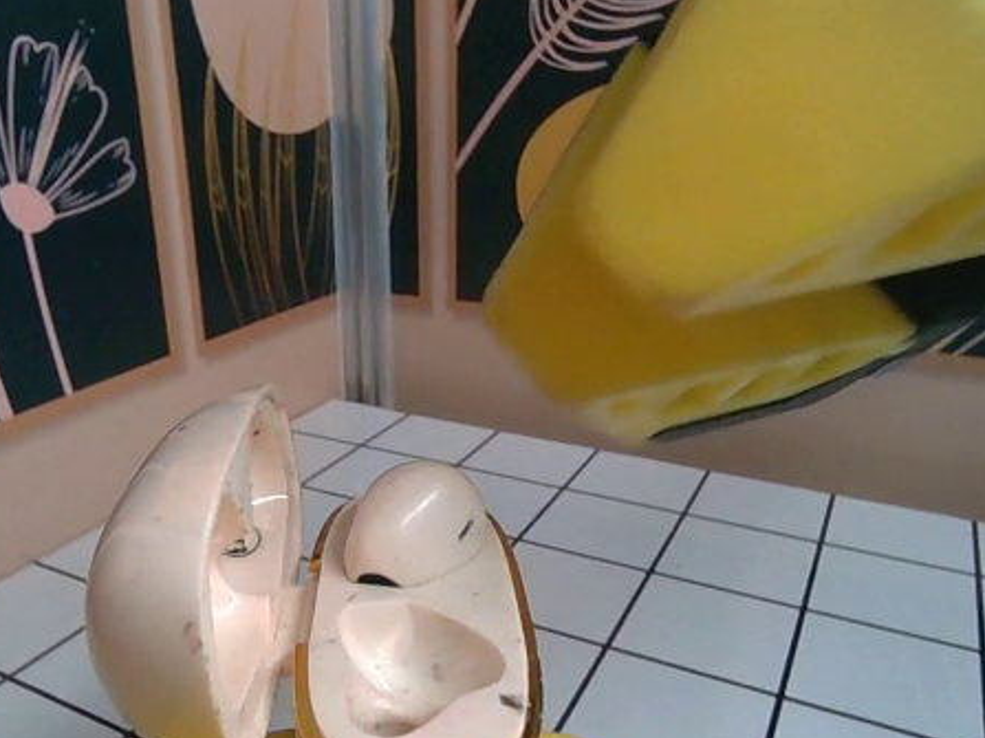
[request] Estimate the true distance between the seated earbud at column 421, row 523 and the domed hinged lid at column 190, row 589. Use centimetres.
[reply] 3.3
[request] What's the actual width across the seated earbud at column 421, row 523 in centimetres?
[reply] 1.6
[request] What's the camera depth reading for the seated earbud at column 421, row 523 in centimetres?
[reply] 9.3
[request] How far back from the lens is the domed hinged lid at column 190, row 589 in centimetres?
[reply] 6.6
